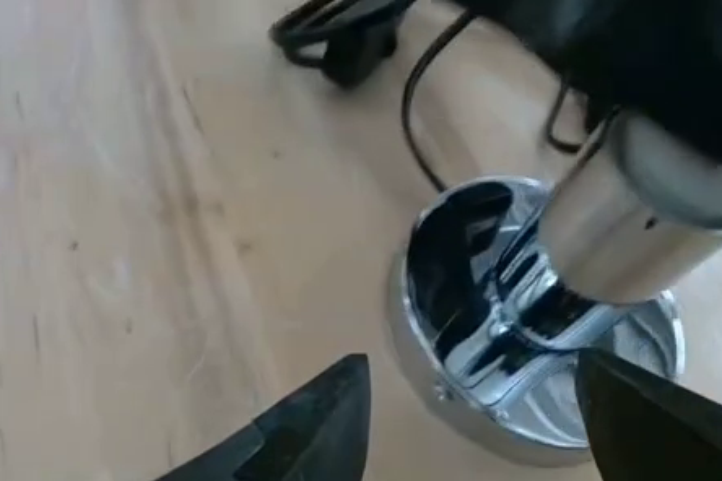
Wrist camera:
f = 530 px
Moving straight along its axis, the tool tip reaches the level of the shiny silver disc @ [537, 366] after 4 centimeters.
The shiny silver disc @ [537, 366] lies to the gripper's right.
